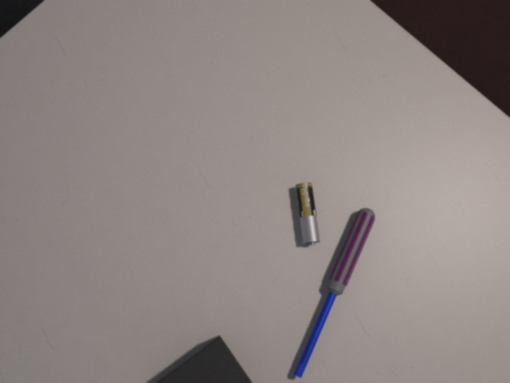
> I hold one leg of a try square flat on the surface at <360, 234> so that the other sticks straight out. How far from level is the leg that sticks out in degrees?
83°
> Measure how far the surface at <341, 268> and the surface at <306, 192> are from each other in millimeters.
68 millimeters
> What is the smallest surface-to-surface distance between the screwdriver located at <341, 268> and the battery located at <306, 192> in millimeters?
19 millimeters
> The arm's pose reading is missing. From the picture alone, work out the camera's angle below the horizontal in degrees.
78°
